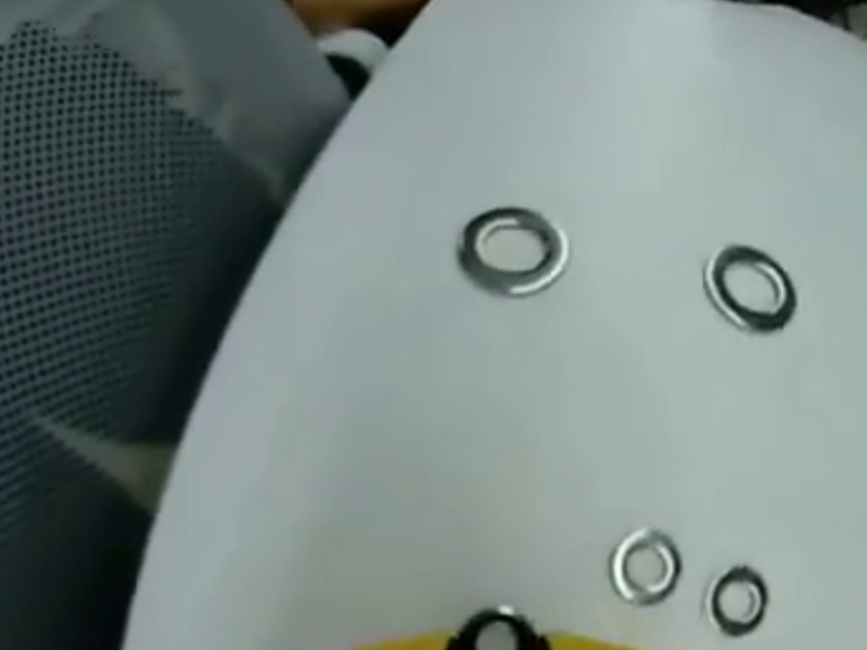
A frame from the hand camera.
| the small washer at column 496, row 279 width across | 4 cm |
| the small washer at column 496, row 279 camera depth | 17 cm |
